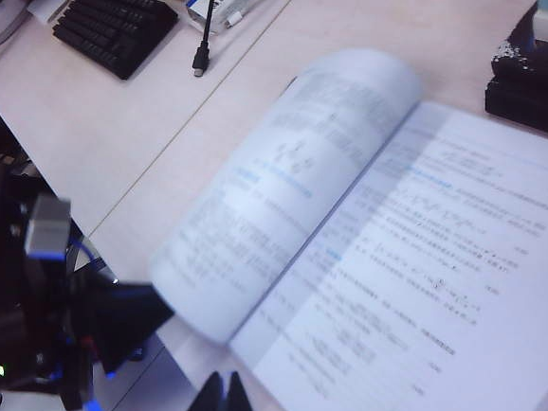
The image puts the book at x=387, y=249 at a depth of 31.7 cm.
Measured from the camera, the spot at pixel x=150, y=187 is 52.4 cm away.
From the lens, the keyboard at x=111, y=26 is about 73.8 cm away.
